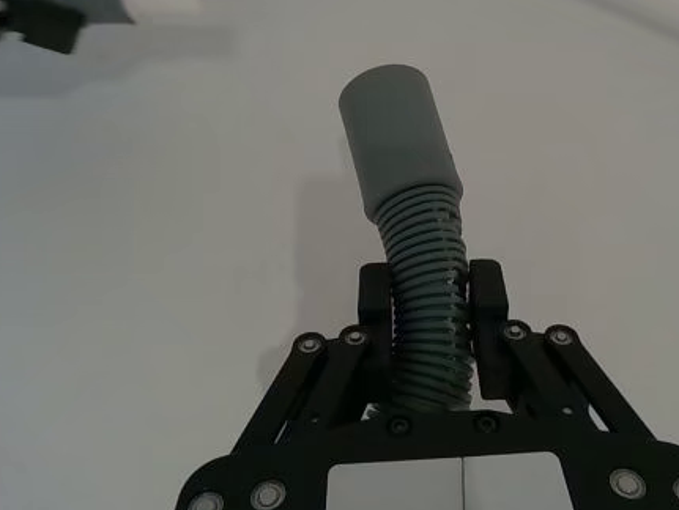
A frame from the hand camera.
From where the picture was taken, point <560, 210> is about 9.8 inches away.
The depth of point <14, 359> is 9.2 inches.
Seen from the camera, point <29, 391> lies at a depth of 9.0 inches.
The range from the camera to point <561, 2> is 12.1 inches.
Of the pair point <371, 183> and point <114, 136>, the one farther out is point <114, 136>.
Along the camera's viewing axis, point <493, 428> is 4.6 inches out.
